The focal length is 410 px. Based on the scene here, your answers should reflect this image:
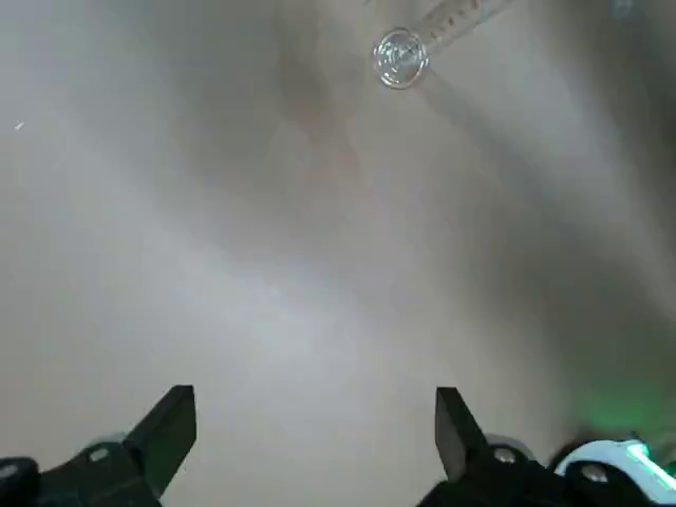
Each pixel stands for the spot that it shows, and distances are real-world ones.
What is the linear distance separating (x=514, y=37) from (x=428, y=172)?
0.18m

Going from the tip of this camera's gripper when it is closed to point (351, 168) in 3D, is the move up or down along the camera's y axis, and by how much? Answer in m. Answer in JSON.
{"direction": "up", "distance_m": 0.151}

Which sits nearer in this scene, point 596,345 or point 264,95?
point 264,95

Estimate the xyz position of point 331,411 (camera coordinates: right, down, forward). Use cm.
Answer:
(-1.1, 19.1, 51.4)

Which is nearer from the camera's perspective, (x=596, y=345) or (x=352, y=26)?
(x=352, y=26)

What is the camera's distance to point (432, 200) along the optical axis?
1.572 feet

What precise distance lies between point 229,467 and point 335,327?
0.22 m

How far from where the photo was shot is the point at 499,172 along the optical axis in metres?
0.49

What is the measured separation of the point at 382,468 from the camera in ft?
1.79

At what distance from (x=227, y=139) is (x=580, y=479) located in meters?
0.41

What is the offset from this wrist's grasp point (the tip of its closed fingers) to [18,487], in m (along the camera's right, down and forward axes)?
(-0.062, -0.001, -0.067)

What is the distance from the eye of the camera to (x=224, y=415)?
1.605ft

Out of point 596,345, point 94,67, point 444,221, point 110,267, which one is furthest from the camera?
point 596,345

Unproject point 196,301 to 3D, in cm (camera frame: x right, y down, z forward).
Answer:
(-15.9, 4.7, 45.4)

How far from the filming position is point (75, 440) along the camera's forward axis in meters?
0.46

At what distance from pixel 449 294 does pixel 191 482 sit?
39.3cm

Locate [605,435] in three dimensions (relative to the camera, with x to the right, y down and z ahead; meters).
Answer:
(0.397, 0.264, 0.607)

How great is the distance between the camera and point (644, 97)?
0.50m

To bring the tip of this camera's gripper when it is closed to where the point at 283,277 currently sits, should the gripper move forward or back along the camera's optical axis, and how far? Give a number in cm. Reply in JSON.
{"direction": "forward", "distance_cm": 31.1}

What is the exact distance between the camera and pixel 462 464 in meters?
0.11

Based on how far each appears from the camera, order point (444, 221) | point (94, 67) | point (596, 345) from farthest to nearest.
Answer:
point (596, 345), point (444, 221), point (94, 67)

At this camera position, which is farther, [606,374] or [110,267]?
[606,374]

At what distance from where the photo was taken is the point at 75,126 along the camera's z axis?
1.300ft

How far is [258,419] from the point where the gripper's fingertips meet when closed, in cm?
38.3

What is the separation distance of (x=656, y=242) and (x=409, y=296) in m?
0.35

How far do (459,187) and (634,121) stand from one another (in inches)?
9.55

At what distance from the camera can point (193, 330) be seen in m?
0.46
